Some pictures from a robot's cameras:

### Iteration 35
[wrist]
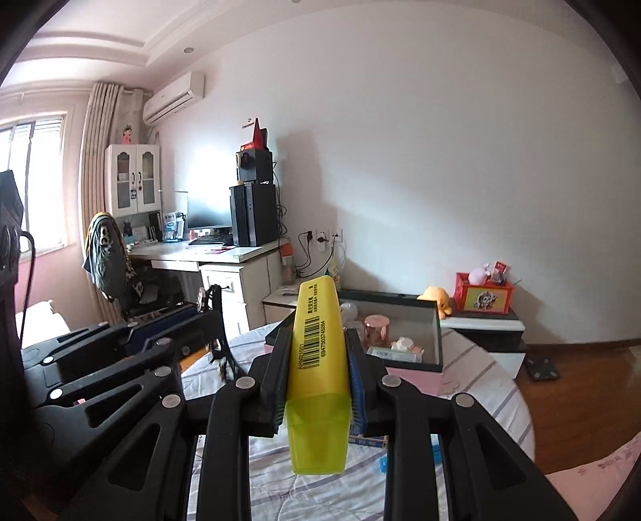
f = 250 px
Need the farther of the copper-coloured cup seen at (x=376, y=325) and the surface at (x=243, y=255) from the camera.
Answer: surface at (x=243, y=255)
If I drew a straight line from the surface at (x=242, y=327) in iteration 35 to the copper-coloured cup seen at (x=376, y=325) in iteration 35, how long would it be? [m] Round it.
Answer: 1.1

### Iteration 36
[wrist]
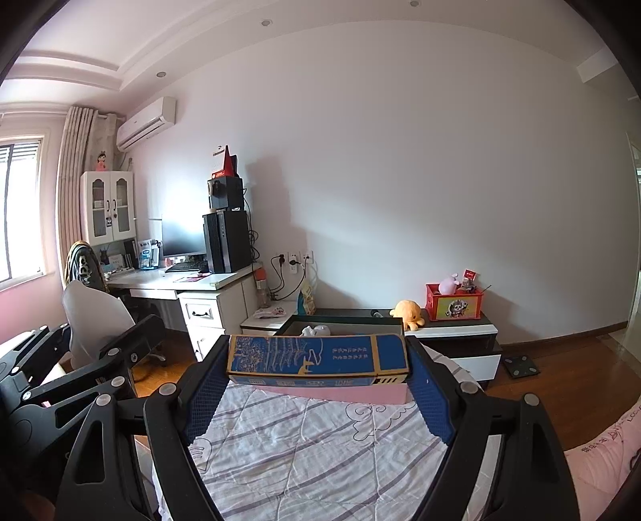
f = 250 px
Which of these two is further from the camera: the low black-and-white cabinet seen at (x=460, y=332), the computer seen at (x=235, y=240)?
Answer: computer
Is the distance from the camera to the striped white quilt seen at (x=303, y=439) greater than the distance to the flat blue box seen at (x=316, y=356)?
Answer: Yes.
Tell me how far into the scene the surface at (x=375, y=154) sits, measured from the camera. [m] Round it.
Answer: 1.4
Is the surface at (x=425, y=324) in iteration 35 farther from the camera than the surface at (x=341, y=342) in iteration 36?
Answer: Yes.
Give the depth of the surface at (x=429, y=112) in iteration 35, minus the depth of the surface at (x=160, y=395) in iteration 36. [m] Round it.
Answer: 1.1
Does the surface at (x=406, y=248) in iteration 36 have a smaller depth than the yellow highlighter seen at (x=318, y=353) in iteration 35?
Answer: No.
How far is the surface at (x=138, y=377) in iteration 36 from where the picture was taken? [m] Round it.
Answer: 1.4
